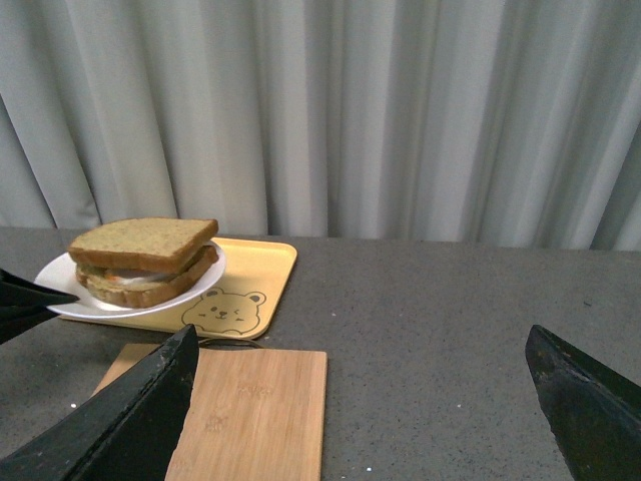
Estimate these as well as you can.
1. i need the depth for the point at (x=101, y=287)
The depth is 42.5 centimeters.
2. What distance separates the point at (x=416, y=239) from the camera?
Roughly 75.6 centimeters from the viewpoint.
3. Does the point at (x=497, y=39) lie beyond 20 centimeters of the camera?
Yes.
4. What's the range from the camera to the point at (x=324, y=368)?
Approximately 43.5 centimeters.
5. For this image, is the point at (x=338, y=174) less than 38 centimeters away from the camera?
No.
